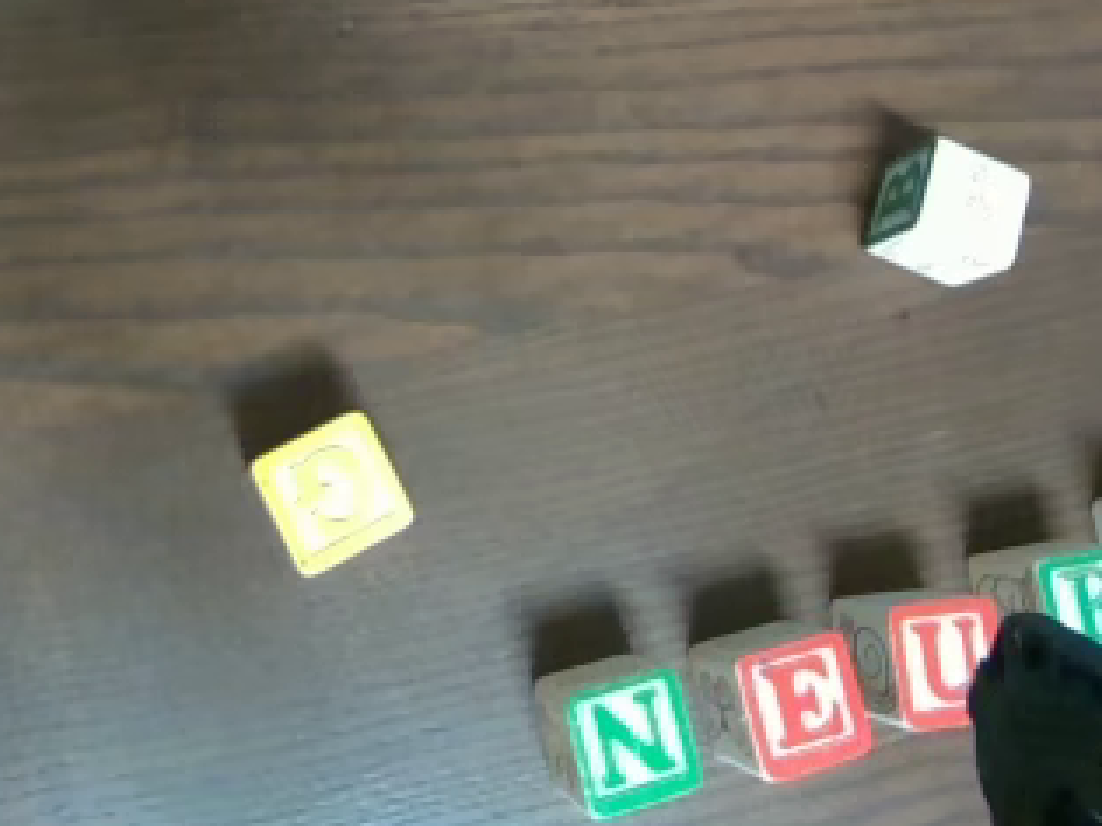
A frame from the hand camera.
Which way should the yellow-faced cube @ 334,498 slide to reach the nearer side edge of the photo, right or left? Left
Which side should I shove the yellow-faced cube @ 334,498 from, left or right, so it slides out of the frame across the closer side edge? Right
